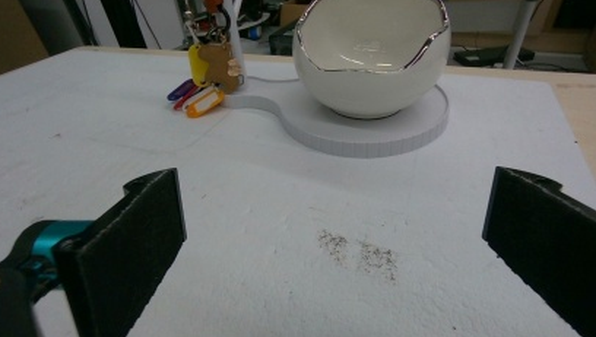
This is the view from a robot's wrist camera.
<question>Is the bowl at <371, 54> less than 40 centimetres from the camera? Write 1 for yes and 0 for no.</question>
<answer>1</answer>
<question>Is the surface at <114, 99> less than 70 centimetres from the camera? Write 1 for yes and 0 for no.</question>
<answer>1</answer>
<question>Is the surface at <9, 124> less than 20 centimetres from the camera? Write 1 for yes and 0 for no.</question>
<answer>0</answer>
<question>Is the surface at <310, 126> less than 40 centimetres from the camera? Write 1 for yes and 0 for no.</question>
<answer>1</answer>
<question>Is the surface at <101, 25> less than 60 centimetres from the camera? Write 1 for yes and 0 for no.</question>
<answer>0</answer>
